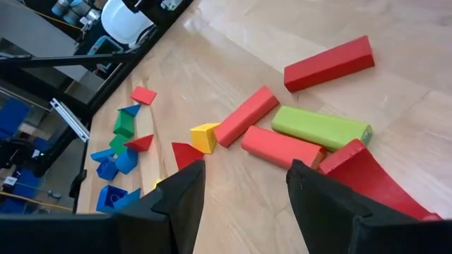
lateral/vertical alignment correction for the red bar block at (347, 58)
1: left 9 cm / up 4 cm
2: left 9 cm / down 4 cm
3: right 9 cm / down 4 cm
4: right 9 cm / up 4 cm
Answer: 4
fingertips to the green block at (330, 130) under 6 cm?
1: No
2: Yes
Answer: 1
Is the small red block at (273, 147) less than 20 cm away from the gripper tips or not?
1: Yes
2: No
Answer: 1
Would a 6 cm advance of the TCP along its approach vector fall short of the red bar block at (347, 58)?
1: Yes
2: No
Answer: 1
